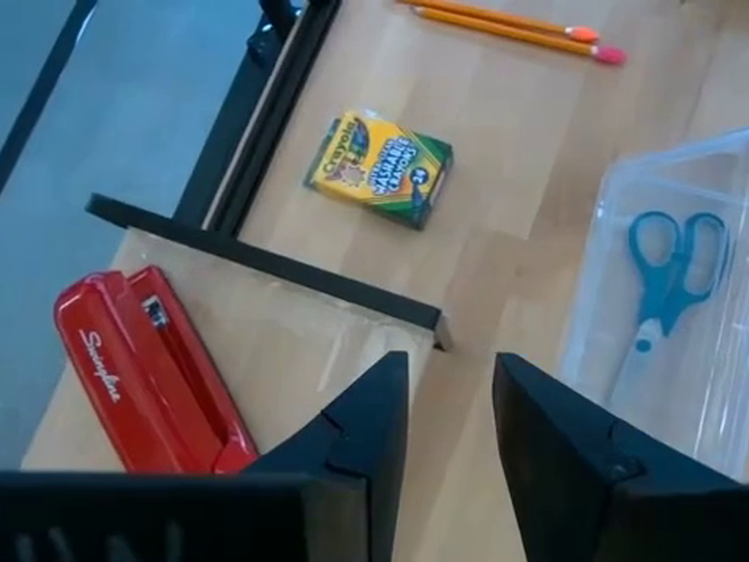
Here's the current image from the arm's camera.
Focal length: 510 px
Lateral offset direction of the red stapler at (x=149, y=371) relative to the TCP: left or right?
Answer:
Left.
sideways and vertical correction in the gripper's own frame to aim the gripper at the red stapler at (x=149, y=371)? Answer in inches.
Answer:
5.0 in left, 2.3 in down.
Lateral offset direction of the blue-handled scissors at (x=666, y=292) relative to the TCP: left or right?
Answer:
Right.
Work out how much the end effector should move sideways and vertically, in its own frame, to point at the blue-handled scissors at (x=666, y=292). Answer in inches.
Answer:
7.6 in right, 3.3 in down.
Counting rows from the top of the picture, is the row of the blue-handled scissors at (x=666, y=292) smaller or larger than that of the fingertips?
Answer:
Smaller.
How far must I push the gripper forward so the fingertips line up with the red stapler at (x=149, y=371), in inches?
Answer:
About 4.2 in.
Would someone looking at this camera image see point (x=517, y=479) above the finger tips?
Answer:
No.
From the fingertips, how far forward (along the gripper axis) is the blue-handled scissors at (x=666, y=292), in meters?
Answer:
About 0.279 m.
